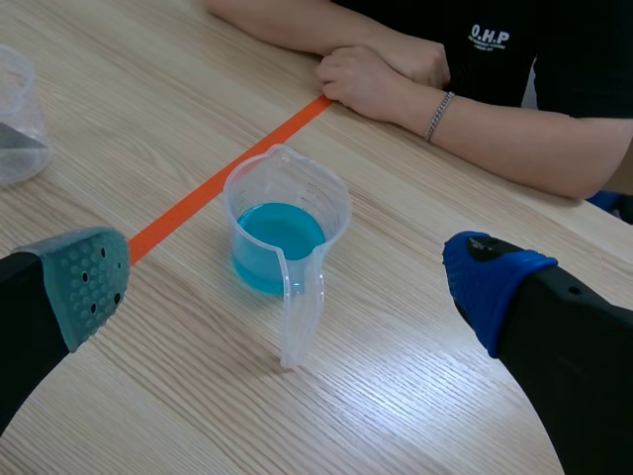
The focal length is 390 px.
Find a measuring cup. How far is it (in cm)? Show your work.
Position in the image: (25, 152)
Opposite edges: (25, 58), (25, 179)
Apparent span = 179 - 58 = 121 px
Physical span ~ 9.8 cm
Depth = focal length * physical span / apparent span = 390 * 9.8 / 121 = 31.6 cm
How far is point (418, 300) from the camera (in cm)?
35.8
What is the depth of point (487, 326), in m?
0.10
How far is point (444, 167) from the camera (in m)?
0.48
